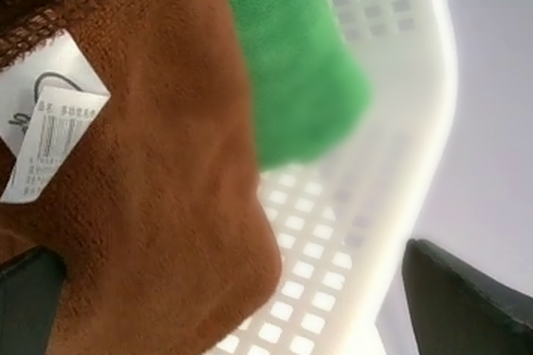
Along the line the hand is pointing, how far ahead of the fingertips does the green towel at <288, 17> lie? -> ~10.8 cm.
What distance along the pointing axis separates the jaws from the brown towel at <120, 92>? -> ~1.8 cm.
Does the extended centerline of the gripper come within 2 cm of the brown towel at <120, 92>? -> No.
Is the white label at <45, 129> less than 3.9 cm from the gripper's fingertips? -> No.
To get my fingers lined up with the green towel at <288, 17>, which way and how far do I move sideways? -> Right by 1.7 cm.
